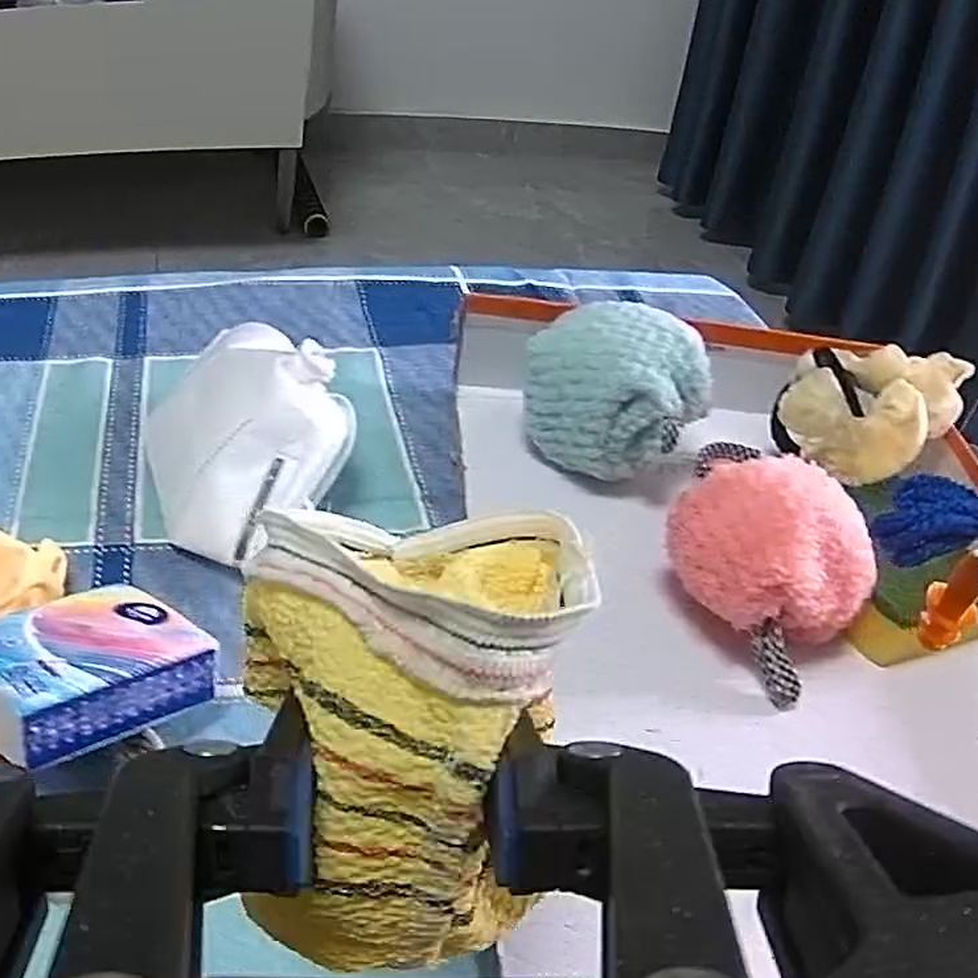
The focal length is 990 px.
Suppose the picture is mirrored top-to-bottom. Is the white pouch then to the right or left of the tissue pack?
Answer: right
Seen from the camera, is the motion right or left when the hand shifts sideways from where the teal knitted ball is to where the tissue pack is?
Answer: left
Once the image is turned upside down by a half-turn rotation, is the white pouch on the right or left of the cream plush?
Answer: right
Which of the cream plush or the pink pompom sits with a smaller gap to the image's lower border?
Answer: the pink pompom
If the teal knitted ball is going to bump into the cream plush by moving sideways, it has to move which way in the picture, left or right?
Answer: right
